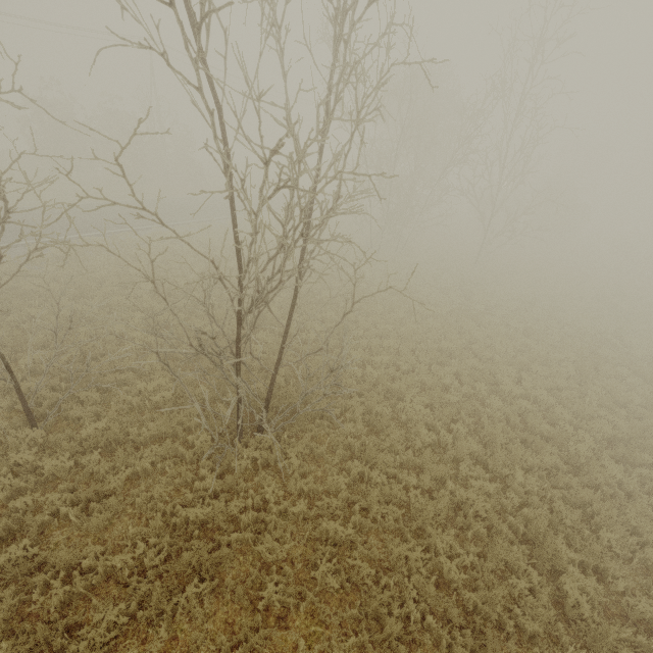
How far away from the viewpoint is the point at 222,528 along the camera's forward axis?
6.74 metres

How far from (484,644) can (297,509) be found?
3948mm

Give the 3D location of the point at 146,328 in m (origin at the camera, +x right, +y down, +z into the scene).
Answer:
(-6.59, 0.06, 11.95)

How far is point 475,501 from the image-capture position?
7.40 metres

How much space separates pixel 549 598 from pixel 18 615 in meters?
9.42

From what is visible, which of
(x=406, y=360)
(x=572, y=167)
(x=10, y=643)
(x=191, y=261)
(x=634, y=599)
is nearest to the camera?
(x=10, y=643)

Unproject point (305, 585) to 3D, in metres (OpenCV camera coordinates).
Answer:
(-0.37, 4.62, 5.83)

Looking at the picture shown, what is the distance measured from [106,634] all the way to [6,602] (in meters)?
1.90

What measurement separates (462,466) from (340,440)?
321 centimetres

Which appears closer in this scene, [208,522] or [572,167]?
[208,522]

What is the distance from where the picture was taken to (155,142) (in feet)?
102

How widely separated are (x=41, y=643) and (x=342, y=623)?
4.46 metres

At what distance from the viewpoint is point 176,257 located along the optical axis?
1744 cm

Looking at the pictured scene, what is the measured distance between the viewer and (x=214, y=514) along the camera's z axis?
6.90m

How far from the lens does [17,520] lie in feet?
20.5

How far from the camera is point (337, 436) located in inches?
353

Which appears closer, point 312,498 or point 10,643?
point 10,643

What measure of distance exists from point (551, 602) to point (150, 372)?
11.2 meters

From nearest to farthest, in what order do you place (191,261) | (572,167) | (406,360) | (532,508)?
(532,508) → (406,360) → (191,261) → (572,167)

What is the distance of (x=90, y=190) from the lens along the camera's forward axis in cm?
2748

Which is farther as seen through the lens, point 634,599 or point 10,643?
point 634,599

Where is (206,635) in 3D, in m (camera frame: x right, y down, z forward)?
(-1.94, 5.01, 5.30)
